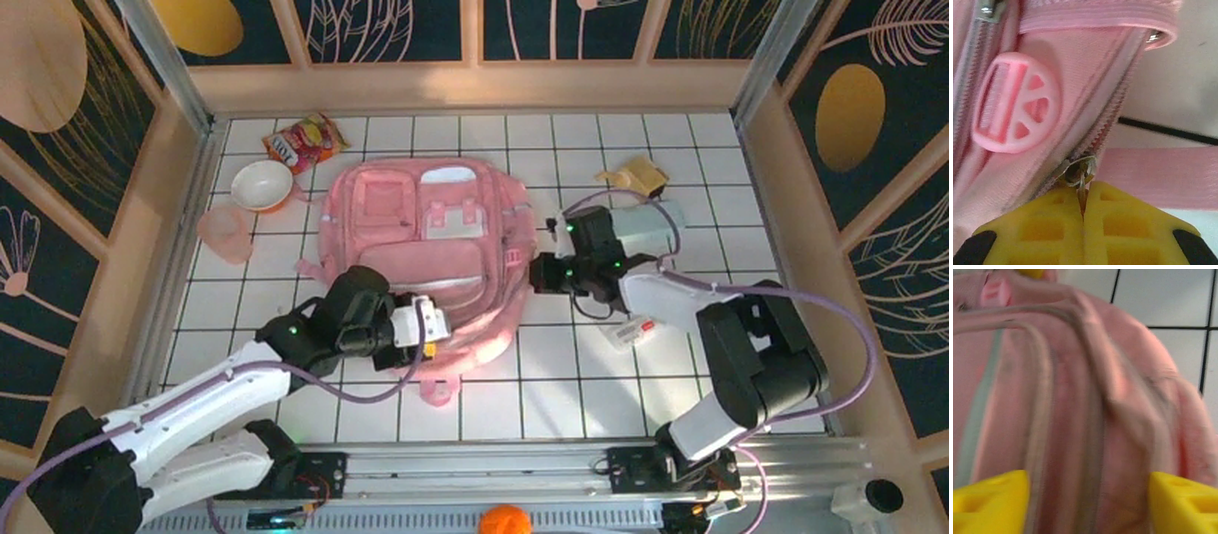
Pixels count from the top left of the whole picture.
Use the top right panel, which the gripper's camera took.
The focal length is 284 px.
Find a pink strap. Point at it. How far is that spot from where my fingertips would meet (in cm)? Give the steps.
Where the fingertips would meet: at (1081, 200), depth ≈ 9.3 cm
Pink strap: at (1204, 179), depth ≈ 11.0 cm
Forward = object depth - fingertip depth = 11.0 - 9.3 = 1.7 cm
Right of the fingertips ≈ 4.8 cm
Down from the fingertips ≈ -0.2 cm
Distance = √(forward² + right² + down²) = √(1.7² + 4.8² + (-0.2)²) = 5.1 cm
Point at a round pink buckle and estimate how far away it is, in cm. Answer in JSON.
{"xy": [1014, 103], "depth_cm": 9.1}
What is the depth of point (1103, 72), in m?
0.081
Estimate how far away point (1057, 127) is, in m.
0.084
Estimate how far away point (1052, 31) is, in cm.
9.6
